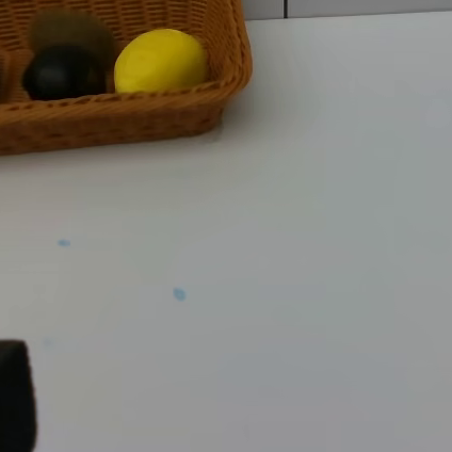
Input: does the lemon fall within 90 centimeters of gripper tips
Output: Yep.
